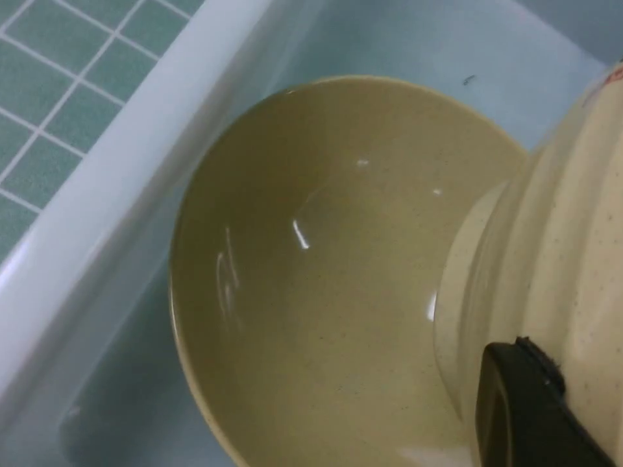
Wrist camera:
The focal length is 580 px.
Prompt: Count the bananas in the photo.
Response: There are no bananas in the photo.

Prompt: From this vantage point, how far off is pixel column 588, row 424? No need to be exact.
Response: 4 in

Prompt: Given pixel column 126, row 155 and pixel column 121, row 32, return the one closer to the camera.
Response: Pixel column 126, row 155

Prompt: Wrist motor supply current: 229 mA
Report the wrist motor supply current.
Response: 229 mA

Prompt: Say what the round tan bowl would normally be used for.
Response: Holding food

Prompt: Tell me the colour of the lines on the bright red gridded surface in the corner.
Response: The gridded surface is green rather than red, and its lines are white.

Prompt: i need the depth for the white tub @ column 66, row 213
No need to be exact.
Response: 7 in

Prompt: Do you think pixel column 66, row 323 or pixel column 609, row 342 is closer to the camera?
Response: Pixel column 609, row 342

